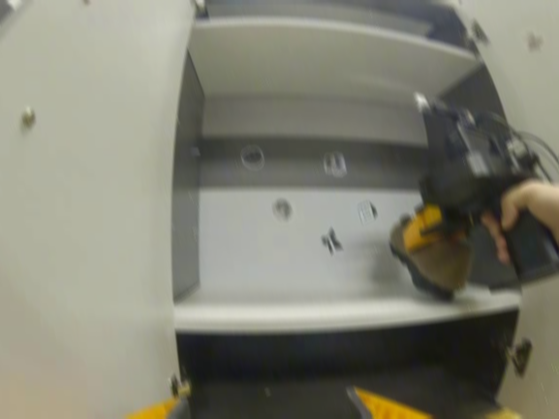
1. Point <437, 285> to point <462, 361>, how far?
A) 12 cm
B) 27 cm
B)
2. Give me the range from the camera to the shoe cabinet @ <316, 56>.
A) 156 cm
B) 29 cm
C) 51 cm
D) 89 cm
C)
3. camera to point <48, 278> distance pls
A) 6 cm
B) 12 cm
B)
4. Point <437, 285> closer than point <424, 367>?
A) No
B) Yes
B)
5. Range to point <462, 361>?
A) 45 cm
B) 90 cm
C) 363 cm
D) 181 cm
A)
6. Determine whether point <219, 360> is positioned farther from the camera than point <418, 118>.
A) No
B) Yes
A)
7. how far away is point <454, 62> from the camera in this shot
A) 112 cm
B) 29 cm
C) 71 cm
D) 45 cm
D)
